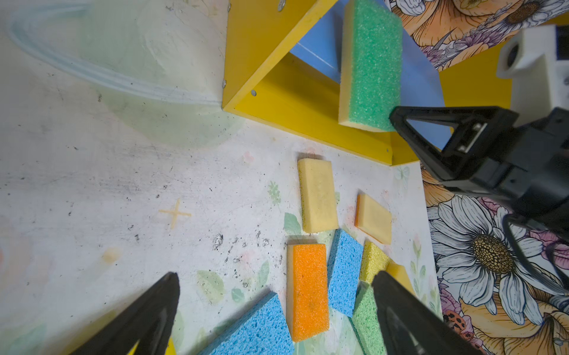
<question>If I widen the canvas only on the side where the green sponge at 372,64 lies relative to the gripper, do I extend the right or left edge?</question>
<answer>Right</answer>
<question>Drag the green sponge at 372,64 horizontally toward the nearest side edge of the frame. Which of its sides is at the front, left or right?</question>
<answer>Right</answer>
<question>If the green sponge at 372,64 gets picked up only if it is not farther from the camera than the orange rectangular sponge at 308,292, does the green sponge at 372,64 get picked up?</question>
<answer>Yes</answer>
